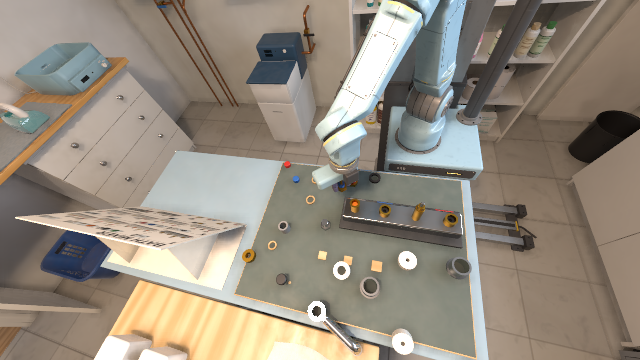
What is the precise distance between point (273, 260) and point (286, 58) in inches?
59.12

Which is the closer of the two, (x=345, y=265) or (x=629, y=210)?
(x=345, y=265)

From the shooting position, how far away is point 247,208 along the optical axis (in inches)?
30.14

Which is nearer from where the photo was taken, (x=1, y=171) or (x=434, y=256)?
(x=434, y=256)

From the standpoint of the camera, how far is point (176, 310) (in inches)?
24.82

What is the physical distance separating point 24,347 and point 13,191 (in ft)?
3.314

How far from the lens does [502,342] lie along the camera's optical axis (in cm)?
116.3

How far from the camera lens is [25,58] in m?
1.413

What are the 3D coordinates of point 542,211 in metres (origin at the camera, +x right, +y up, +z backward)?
(1.400, -0.198, -1.460)

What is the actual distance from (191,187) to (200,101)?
7.116ft

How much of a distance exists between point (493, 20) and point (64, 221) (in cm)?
210.4

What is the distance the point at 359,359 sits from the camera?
0.518 metres

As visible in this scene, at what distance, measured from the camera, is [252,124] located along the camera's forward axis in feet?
7.494

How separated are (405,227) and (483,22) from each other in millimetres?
647

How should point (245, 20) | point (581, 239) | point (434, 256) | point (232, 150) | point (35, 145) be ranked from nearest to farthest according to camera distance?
1. point (434, 256)
2. point (35, 145)
3. point (581, 239)
4. point (245, 20)
5. point (232, 150)

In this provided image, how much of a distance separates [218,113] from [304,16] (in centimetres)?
140.7

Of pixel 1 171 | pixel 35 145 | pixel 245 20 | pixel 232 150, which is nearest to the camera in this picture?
pixel 1 171

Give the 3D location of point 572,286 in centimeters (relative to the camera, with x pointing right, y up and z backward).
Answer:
(134.8, -56.9, -123.9)

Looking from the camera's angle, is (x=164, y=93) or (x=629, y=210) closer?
(x=629, y=210)

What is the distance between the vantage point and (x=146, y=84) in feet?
7.002

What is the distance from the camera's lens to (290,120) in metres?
1.833

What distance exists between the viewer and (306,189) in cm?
75.8

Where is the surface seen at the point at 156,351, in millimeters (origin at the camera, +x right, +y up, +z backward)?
(-368, -386, -522)
